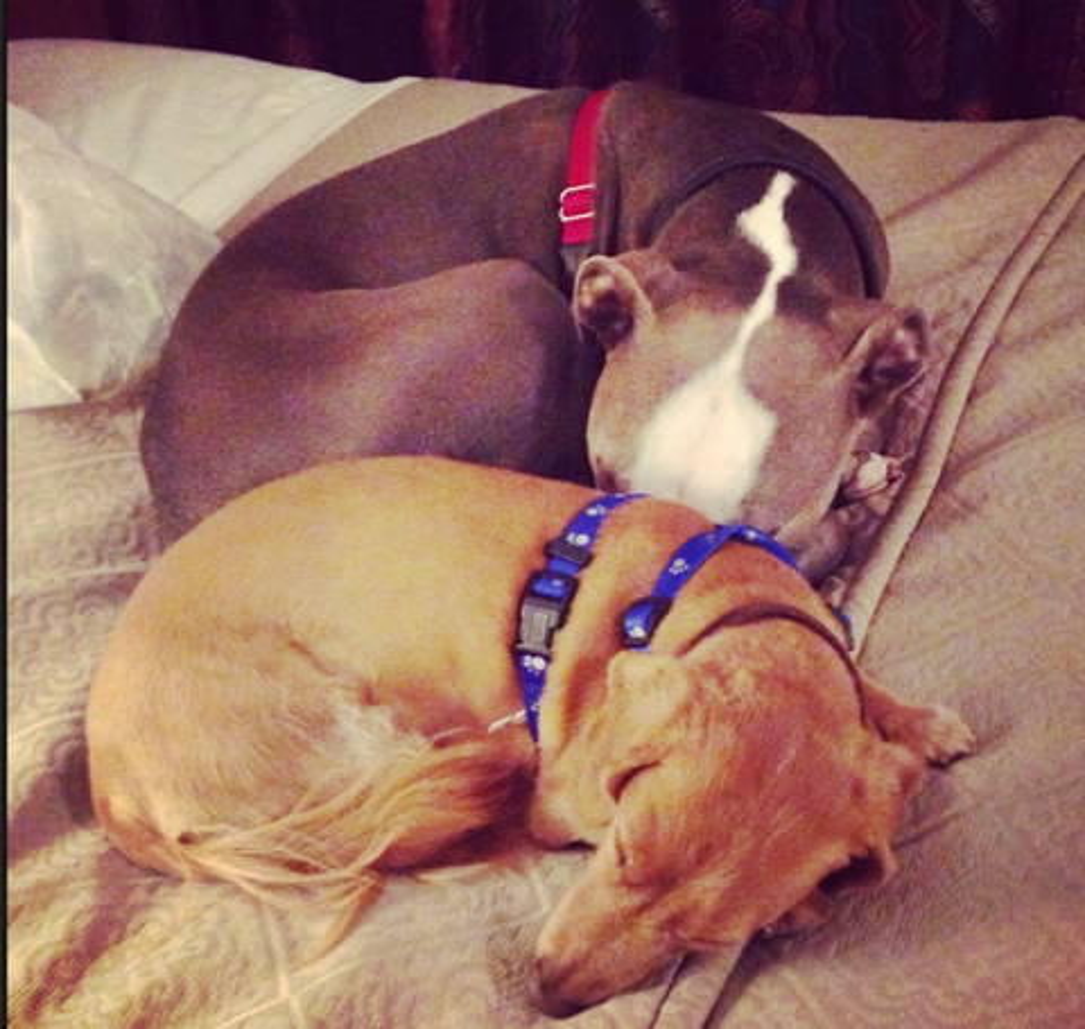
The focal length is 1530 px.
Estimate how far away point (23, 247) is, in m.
1.016
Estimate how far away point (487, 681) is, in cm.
85.1
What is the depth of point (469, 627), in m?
0.846
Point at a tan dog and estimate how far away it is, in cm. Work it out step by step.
Location: (408, 688)
Opposite edges: (109, 654), (964, 749)
Size in the image = √((964 − 109)² + (749 − 654)²) = 860 px
True size ≈ 46.0 cm
Depth = focal length × true size / size in the image = 1530 × 46.0 / 860 = 81.8 cm
